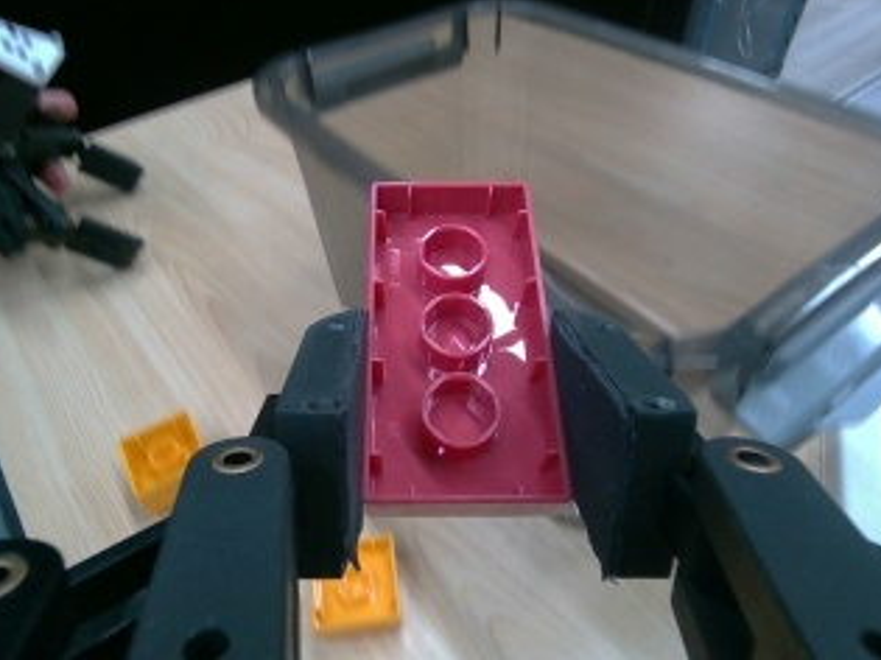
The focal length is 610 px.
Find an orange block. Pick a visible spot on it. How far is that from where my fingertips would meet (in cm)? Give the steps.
Where the fingertips would meet: at (457, 359), depth: about 11.2 cm
Orange block: at (356, 599), depth: about 21.9 cm
Ahead = object depth - fingertip depth = 21.9 - 11.2 = 10.7 cm
Right of the fingertips: about -2.8 cm
Down from the fingertips: about 9.3 cm
Straight-line distance = sqrt(ahead^2 + right^2 + down^2) = sqrt(10.7^2 + (-2.8)^2 + 9.3^2) = 14.5 cm
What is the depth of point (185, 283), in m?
0.367
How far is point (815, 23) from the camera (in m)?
2.266
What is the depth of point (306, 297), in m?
0.354
